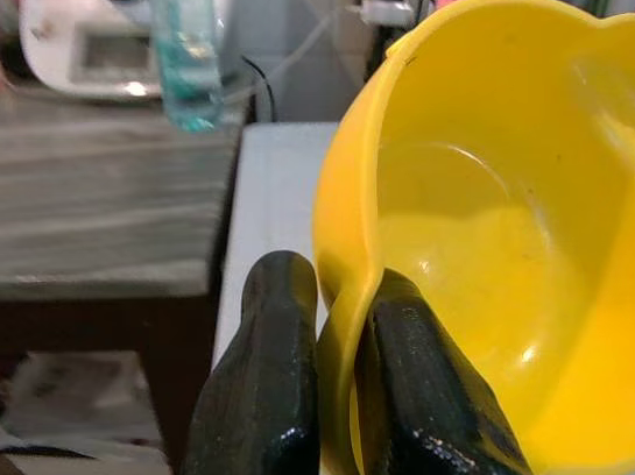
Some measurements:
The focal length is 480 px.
The 3D distance between the spot at pixel (334,26) and the spot at pixel (93,218) comes to 636 millimeters.
The direct distance between the spot at pixel (587,293) and the spot at pixel (58,69) works out to 665 millimeters.
A string stretched from the spot at pixel (514,214) to the spot at pixel (340,8) would measure 781 millimeters.
From the look of it, the spot at pixel (58,69) is 609 millimeters from the camera.
